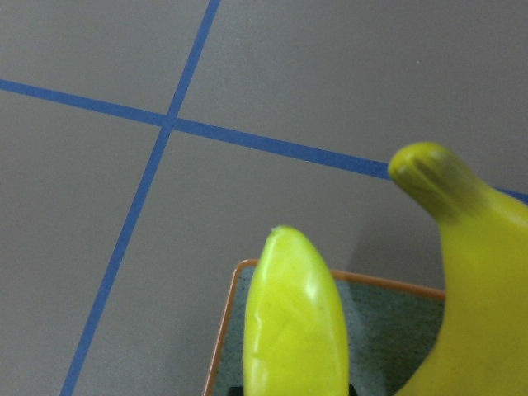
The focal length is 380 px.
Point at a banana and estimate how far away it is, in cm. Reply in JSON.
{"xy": [295, 350], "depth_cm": 12.5}
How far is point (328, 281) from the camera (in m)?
0.135
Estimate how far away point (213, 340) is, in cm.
25.4
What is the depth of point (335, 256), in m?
0.239
